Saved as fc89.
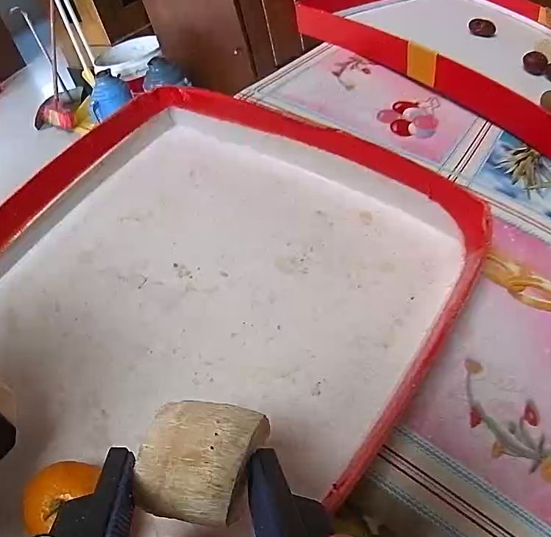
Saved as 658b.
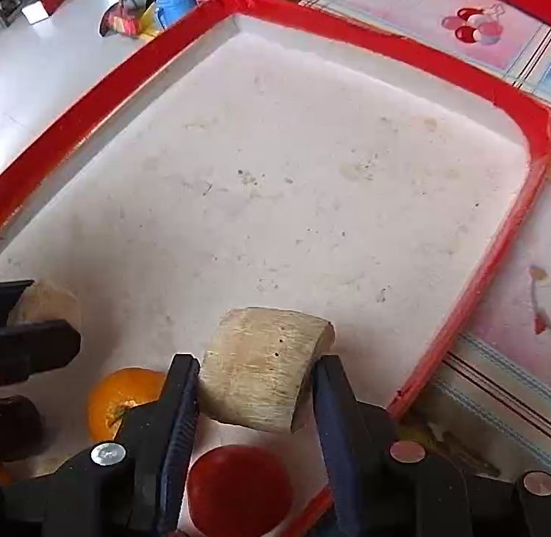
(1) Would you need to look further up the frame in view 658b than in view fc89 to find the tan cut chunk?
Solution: yes
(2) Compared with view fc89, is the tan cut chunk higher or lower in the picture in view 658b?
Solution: higher
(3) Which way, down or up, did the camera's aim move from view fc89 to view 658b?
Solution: down
